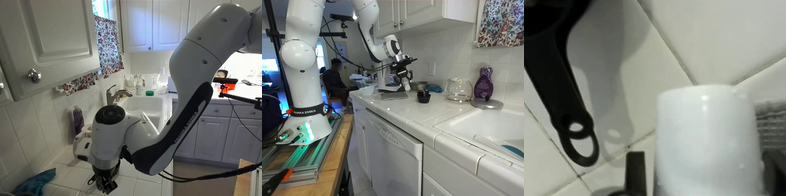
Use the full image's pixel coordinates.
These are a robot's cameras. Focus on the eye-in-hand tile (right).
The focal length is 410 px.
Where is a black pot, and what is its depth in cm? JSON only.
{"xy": [534, 27], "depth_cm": 19.6}
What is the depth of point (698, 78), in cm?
24.2
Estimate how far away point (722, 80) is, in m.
0.238
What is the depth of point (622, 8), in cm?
24.2
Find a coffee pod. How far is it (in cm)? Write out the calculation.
Location: (711, 151)
Edges: (655, 154), (760, 147)
Size in pixels = √((760 − 655)² + (154 − 147)²) = 105 px
Actual size ≈ 4.1 cm
Depth = focal length × actual size / size in pixels = 410 × 4.1 / 105 = 16.0 cm
